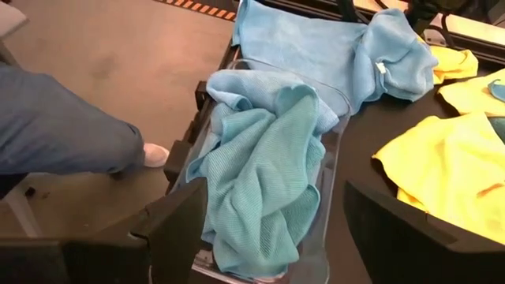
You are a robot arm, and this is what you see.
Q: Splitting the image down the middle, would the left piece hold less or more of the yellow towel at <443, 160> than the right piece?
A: Less
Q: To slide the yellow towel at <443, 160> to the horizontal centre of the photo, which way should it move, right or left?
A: Left
